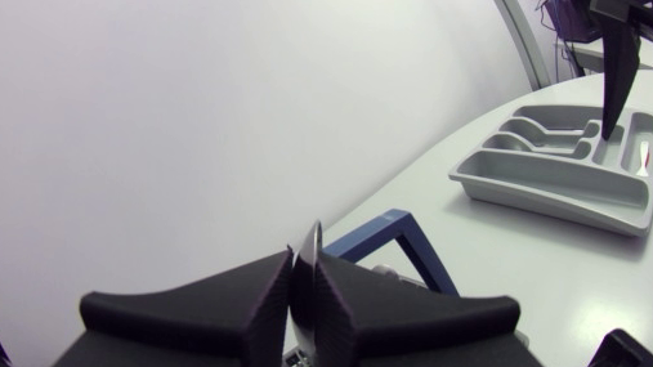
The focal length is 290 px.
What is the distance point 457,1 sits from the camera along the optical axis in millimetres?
823

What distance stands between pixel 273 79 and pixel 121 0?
45.0 cm

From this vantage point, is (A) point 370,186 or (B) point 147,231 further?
(A) point 370,186

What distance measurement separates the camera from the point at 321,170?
691 millimetres

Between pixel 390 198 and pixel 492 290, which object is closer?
pixel 492 290

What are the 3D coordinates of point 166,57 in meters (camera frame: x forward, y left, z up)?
(0.536, 0.351, 0.284)

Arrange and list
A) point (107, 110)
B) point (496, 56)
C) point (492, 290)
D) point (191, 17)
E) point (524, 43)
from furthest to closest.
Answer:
point (496, 56), point (524, 43), point (191, 17), point (107, 110), point (492, 290)

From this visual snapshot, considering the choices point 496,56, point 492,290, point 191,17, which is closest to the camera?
point 492,290

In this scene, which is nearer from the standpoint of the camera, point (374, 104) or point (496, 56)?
point (374, 104)

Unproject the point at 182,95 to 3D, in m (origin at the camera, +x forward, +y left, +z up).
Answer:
(0.560, 0.311, 0.192)

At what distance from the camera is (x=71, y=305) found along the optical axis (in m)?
0.476

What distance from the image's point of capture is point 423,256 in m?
0.156

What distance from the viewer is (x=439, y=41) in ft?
2.630

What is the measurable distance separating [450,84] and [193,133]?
749 millimetres

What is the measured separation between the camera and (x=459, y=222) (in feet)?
1.450

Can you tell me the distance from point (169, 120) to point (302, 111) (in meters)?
0.303

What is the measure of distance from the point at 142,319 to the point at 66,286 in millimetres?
783

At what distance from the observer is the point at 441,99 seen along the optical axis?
813mm

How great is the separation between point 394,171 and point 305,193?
0.827ft

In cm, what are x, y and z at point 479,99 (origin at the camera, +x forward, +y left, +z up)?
(87.8, -53.2, 28.2)

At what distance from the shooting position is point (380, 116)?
0.739m

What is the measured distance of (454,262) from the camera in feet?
1.219

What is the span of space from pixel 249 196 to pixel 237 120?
0.172 metres
